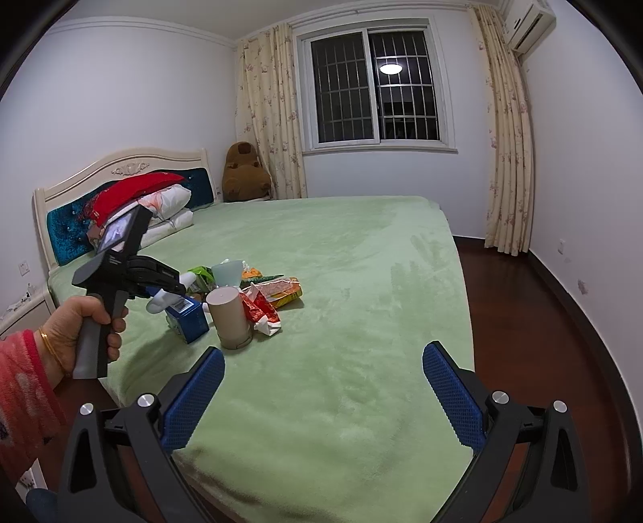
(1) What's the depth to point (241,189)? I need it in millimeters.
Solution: 2321 mm
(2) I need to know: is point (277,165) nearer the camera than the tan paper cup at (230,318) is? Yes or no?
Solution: no
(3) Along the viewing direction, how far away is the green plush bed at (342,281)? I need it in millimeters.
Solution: 482 mm
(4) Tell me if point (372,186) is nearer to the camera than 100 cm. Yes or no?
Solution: no
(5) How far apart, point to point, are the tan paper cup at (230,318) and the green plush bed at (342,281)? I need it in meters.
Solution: 0.244 m
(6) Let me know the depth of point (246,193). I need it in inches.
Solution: 92.6 in
